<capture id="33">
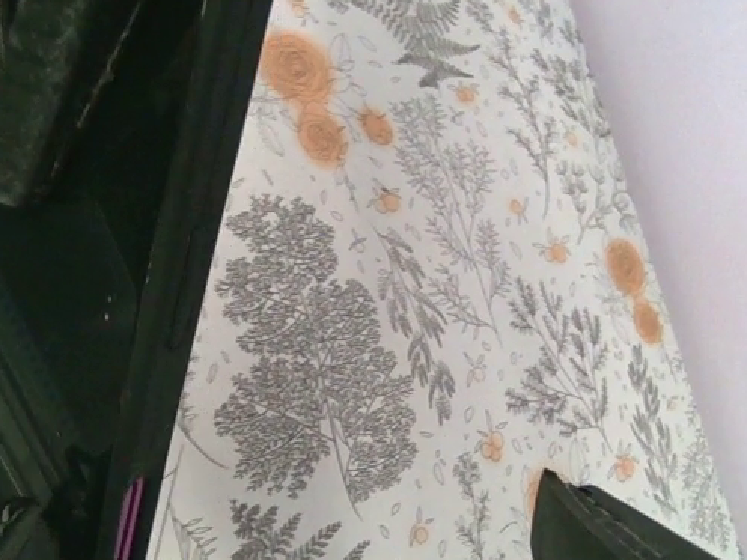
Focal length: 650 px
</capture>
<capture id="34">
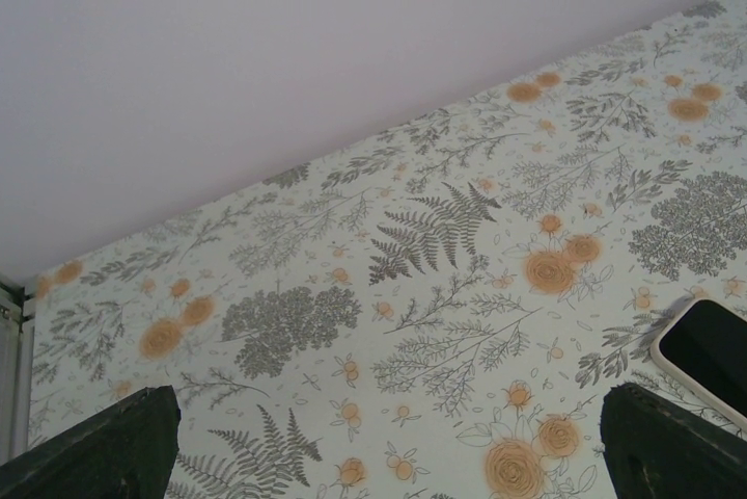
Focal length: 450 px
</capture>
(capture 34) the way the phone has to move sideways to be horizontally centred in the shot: left.
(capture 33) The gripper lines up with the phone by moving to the left.
